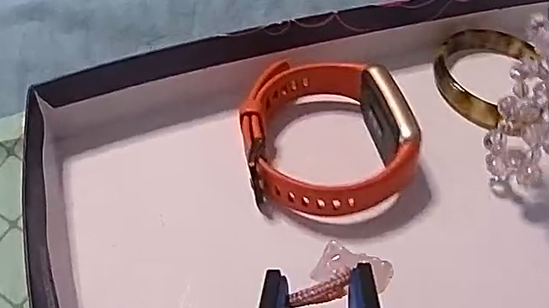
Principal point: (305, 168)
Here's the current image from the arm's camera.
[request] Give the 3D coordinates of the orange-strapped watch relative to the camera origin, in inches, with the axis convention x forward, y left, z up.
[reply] (7.4, -1.1, 0.3)
